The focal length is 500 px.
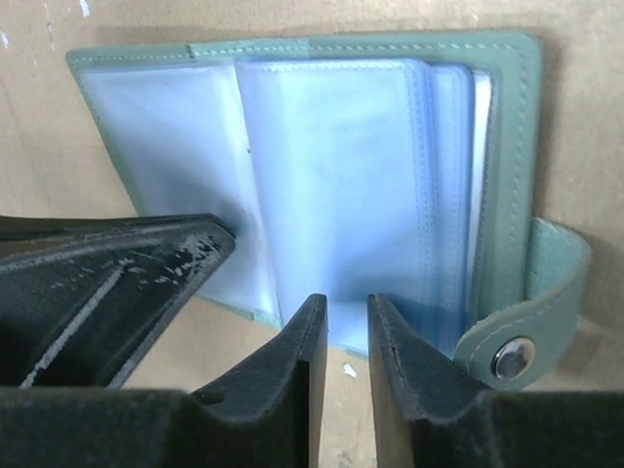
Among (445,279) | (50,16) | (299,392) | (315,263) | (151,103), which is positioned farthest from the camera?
(50,16)

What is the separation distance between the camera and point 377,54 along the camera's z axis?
11.9 centimetres

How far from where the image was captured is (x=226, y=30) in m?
0.151

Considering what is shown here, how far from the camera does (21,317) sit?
156 mm

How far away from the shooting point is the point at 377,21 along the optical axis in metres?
0.120

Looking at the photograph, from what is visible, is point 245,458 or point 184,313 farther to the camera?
point 184,313

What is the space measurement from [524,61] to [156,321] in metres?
0.135

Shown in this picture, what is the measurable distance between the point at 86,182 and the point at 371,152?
0.168 m

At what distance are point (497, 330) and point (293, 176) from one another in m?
0.078

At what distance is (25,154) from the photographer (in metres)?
0.272

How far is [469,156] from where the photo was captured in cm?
11.3

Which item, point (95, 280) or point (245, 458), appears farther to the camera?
point (95, 280)

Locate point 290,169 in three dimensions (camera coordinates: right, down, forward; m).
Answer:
(-0.006, -0.019, 0.147)

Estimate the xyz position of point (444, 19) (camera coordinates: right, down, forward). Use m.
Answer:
(0.030, -0.048, 0.110)

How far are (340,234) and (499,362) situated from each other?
6.5 cm

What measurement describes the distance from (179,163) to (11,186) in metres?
0.173

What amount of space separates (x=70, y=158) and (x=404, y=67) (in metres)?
0.187

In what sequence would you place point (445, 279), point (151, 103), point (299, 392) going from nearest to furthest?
point (299, 392), point (445, 279), point (151, 103)

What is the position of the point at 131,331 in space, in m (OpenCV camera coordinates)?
(-0.060, 0.033, 0.169)

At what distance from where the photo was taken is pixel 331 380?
192 millimetres

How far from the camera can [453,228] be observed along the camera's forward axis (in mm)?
123

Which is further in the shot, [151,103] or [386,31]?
[151,103]

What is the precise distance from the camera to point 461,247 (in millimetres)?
124
